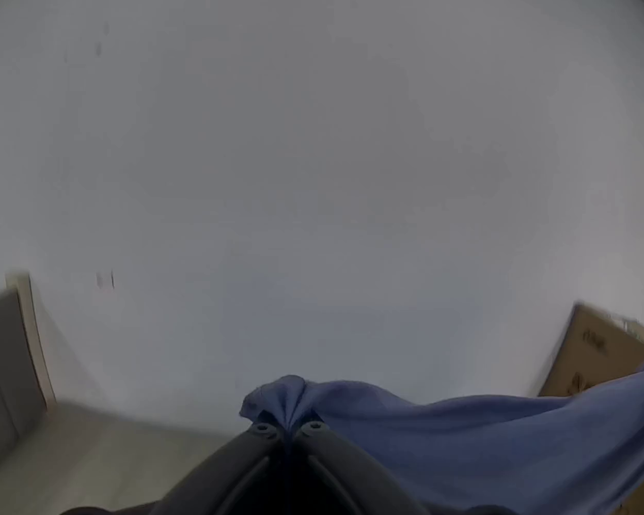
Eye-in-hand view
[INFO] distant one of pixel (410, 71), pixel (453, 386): pixel (453, 386)
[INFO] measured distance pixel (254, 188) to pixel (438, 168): 37.0 centimetres
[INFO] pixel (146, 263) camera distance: 52.6 centimetres
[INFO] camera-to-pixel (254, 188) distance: 53.0 centimetres
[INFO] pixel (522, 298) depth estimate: 65.1 centimetres
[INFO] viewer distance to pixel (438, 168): 56.5 centimetres
